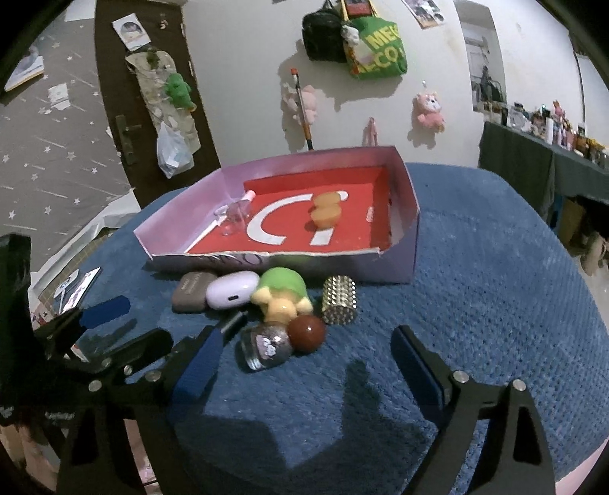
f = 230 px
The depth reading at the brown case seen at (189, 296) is 0.204 metres.
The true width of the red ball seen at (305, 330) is 0.025 metres.
